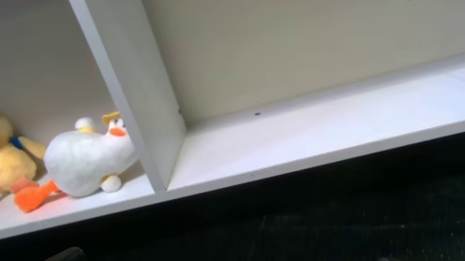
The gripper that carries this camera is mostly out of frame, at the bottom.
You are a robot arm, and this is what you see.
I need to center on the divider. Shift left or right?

Left.

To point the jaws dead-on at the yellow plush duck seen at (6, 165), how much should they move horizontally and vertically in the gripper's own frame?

31.5 centimetres to the left, 12.4 centimetres down.

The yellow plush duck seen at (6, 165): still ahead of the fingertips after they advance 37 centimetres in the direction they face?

No.

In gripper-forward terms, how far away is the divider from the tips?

Approximately 25.0 centimetres.

